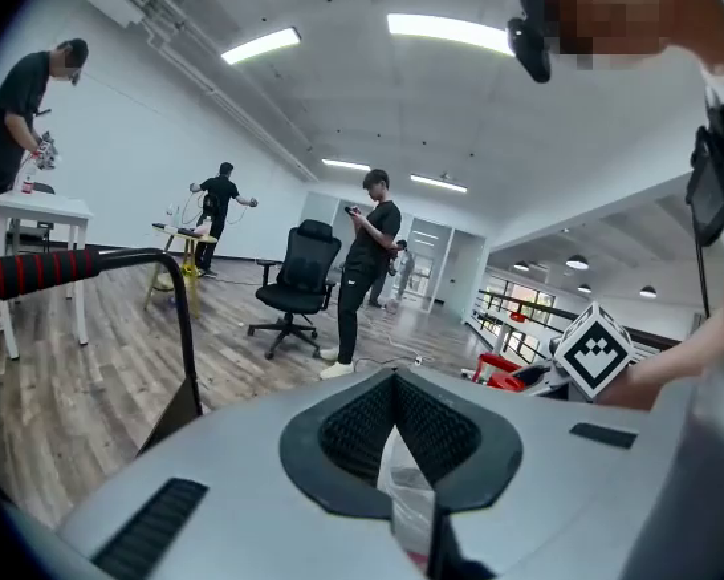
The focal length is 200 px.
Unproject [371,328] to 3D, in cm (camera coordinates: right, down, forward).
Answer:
(13.2, 53.2, 275.0)

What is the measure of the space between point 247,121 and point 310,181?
284.5 centimetres

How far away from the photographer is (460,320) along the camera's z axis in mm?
4759

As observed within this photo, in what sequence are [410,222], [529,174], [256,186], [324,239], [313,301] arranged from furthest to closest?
[410,222] → [256,186] → [529,174] → [324,239] → [313,301]

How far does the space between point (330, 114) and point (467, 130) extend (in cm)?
284.8

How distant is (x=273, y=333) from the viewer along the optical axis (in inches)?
72.33

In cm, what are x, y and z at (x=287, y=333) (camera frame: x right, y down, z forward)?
(-63.9, 37.4, 168.0)

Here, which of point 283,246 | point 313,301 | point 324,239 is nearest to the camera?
point 313,301

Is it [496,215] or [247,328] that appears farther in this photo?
[496,215]

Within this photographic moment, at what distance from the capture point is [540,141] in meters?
1.992

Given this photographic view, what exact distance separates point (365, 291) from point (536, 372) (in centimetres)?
130.5

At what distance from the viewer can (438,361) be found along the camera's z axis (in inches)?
83.96

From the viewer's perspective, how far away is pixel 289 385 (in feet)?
4.049

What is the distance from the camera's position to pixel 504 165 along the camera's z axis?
303.8 centimetres

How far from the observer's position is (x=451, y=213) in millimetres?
4504

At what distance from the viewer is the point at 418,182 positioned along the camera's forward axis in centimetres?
461.4

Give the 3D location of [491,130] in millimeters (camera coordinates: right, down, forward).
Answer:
(2158, -2747, 2390)

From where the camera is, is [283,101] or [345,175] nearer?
[283,101]

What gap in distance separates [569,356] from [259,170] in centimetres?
529.3

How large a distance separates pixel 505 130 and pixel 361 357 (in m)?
4.066

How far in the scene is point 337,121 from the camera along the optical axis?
3.601 m

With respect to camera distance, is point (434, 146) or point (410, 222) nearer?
point (434, 146)

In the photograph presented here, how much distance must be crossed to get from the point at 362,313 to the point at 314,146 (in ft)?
16.065
